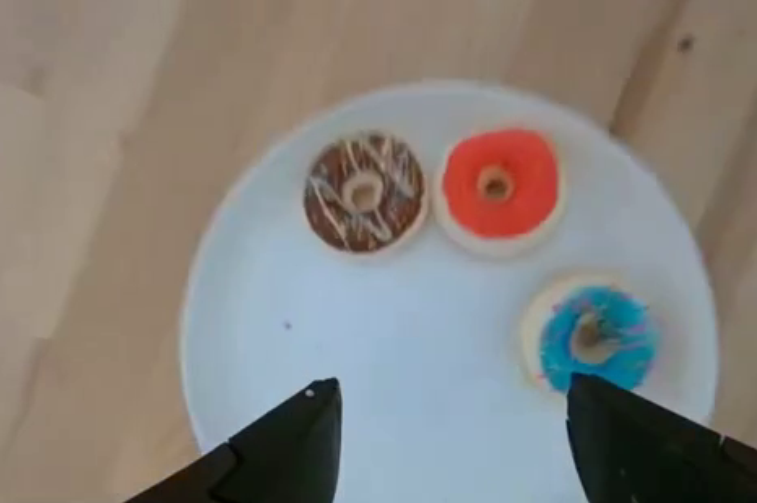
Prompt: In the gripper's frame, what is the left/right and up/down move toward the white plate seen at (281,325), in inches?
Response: 2.3 in left; 1.2 in down.

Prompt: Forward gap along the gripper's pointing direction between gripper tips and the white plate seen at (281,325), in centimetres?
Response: Approximately 10.2 cm.

